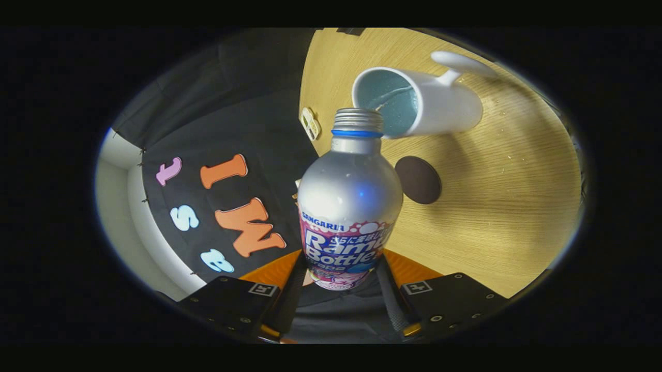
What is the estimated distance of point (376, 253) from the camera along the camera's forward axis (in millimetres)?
103

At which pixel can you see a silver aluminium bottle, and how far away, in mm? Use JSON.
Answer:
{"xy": [349, 204], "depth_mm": 75}

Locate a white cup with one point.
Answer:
(439, 106)

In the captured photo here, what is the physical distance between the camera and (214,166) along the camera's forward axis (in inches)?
22.22

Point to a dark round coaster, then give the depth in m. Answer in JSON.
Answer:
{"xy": [417, 179], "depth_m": 0.207}

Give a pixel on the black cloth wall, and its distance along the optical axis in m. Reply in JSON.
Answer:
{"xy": [238, 119], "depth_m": 0.567}

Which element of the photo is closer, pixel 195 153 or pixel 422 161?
pixel 422 161

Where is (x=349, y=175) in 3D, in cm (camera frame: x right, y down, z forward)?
(0.7, -0.9, 7.5)

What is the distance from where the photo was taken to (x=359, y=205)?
0.076 meters

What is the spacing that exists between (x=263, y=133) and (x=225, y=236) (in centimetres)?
52.6

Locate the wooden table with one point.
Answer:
(507, 206)

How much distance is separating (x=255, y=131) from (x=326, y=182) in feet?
2.199

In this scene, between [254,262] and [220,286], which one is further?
[254,262]

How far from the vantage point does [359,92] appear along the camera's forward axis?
0.108 m

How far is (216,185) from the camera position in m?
0.576

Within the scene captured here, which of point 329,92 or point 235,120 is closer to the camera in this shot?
point 329,92

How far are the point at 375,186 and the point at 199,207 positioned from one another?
77.1 cm

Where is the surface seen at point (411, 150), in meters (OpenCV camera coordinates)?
(0.099, -0.062, 0.194)

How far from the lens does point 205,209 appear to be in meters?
0.566

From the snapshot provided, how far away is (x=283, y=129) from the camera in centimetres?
62.5

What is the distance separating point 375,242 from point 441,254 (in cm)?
21.1

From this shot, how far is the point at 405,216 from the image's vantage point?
272 mm
